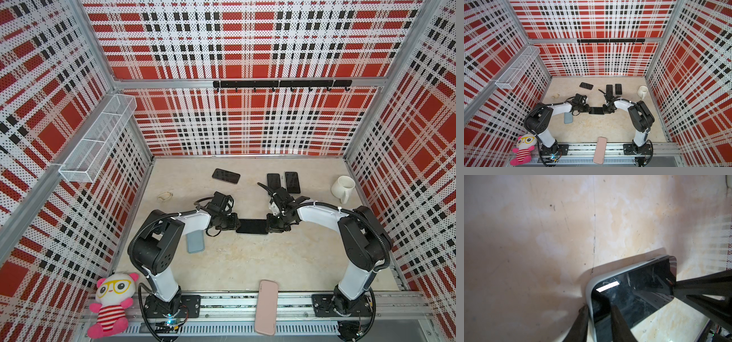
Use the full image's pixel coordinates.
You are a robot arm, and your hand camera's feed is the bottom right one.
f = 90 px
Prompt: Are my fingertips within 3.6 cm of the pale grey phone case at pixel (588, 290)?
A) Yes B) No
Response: A

